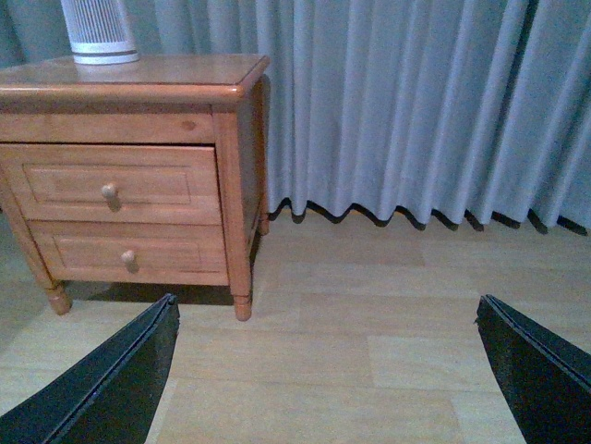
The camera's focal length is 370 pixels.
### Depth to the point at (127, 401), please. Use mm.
76 mm

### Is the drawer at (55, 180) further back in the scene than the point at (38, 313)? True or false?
False

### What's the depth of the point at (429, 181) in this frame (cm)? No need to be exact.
103 cm

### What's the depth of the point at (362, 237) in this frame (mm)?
1130 mm

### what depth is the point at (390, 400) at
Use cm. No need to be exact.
65 cm

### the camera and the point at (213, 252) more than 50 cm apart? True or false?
True

